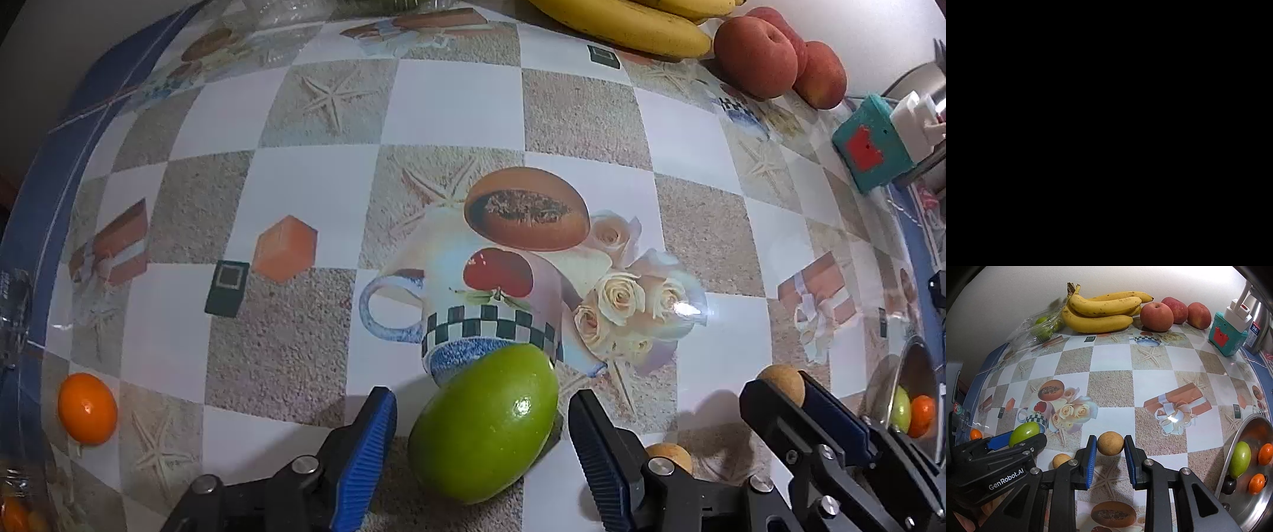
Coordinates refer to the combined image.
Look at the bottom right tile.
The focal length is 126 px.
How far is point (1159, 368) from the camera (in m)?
0.177
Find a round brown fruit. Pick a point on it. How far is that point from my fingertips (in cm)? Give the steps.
Where the fingertips would meet: pixel (1109, 441), depth ≈ 12.9 cm
Round brown fruit: pixel (1110, 443), depth ≈ 11.0 cm
Forward = object depth - fingertip depth = 11.0 - 12.9 = -1.9 cm
Right of the fingertips ≈ 0.1 cm
Down from the fingertips ≈ -0.3 cm
Straight-line distance = sqrt(forward^2 + right^2 + down^2) = sqrt((-1.9)^2 + 0.1^2 + (-0.3)^2) = 1.9 cm
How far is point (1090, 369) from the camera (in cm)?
19.4
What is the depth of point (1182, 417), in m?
0.143
